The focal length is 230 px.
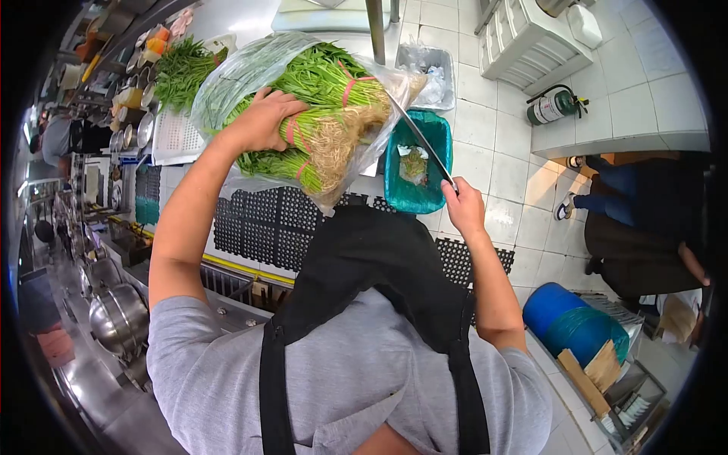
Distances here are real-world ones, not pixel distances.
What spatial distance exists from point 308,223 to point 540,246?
1.747 metres

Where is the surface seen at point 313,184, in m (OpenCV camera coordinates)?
(-0.118, -0.093, 0.525)

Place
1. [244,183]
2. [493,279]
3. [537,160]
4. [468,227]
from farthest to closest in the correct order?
[537,160] > [244,183] > [468,227] > [493,279]

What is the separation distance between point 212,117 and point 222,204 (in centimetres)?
137.9

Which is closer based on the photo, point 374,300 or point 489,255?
point 374,300

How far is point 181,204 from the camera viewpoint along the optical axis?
0.272 meters

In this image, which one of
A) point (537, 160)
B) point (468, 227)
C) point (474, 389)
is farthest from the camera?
point (537, 160)

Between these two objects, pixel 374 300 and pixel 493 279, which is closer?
pixel 374 300

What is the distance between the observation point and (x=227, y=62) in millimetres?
379

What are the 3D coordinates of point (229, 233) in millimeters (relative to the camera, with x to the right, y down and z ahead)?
(-1058, 75, 1607)

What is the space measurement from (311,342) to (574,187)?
204.4 cm

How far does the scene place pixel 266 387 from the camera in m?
0.160

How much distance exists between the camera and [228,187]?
490 millimetres

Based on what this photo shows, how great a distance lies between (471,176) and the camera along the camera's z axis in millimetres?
1397

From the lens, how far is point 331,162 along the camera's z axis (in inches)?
16.48

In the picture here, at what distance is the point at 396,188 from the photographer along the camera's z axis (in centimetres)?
108.9

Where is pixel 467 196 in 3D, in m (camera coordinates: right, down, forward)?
(0.221, -0.060, 0.465)

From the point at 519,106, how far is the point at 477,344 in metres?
1.758

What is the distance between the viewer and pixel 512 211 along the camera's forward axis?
54.18 inches

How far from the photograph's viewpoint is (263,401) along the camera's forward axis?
0.477ft

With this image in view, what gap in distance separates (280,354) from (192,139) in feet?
2.737

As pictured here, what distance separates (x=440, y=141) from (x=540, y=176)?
100.6cm

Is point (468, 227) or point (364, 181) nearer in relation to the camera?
point (468, 227)
